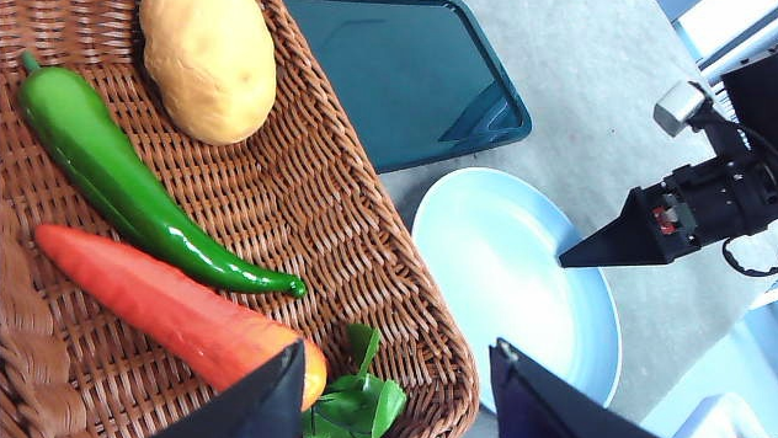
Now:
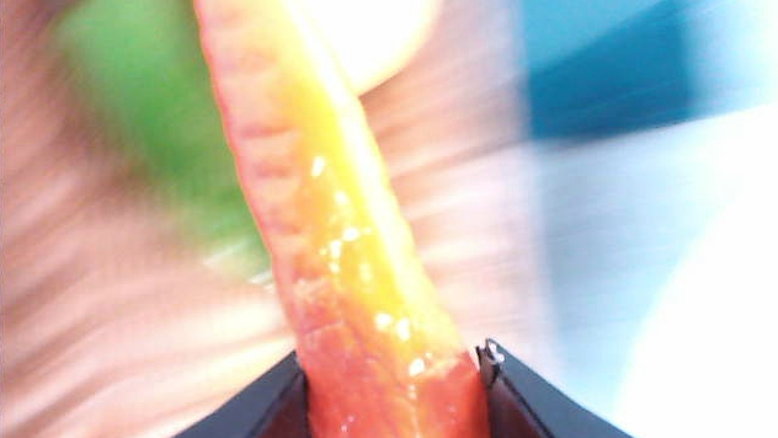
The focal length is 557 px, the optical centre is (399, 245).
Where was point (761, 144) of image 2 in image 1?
[582, 154]
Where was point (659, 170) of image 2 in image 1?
[516, 176]
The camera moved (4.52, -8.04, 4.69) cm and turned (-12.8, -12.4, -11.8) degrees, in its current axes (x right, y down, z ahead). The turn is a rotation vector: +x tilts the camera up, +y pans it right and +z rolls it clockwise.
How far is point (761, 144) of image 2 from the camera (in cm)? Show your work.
Match in image 1: (582, 154)
Lens distortion: small
Without the rotation = (582, 154) rotated by (12.8, 12.4, 11.8) degrees = (777, 63)
Parallax in y = 63 − 144 = -81 px
Pixels from centre = 63 − 245 = -182 px
Depth = (focal length × move down − pixels from centre × move ahead) / parallax = (557 × (-8.04) − (-182) × 4.69) / (-81) = (-4478.28 − (-853.58)) / (-81) = -3624.7 / (-81) = 44.7 cm
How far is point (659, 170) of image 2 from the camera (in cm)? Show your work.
Match in image 1: (516, 176)
Lens distortion: small
Without the rotation = (516, 176) rotated by (12.8, 12.4, 11.8) degrees = (687, 76)
Parallax in y = 76 − 170 = -94 px
Pixels from centre = 76 − 245 = -169 px
Depth = (focal length × move down − pixels from centre × move ahead) / parallax = (557 × (-8.04) − (-169) × 4.69) / (-94) = (-4478.28 − (-792.61)) / (-94) = -3685.67 / (-94) = 39.2 cm
